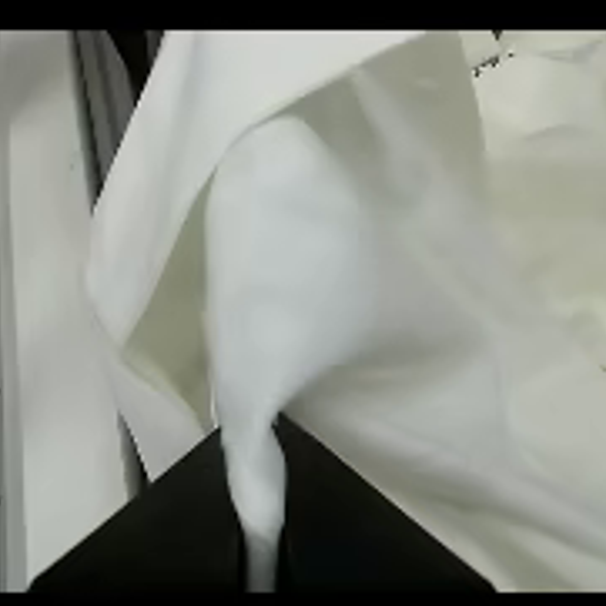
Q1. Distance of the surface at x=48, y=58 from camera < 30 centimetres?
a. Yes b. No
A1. b

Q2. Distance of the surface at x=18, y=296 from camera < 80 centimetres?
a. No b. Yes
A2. b

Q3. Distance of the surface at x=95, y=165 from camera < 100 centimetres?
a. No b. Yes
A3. b

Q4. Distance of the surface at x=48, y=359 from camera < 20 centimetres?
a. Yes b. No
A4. b

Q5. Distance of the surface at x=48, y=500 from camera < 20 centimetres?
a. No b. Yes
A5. a

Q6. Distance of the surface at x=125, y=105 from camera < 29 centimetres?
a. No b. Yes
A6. a

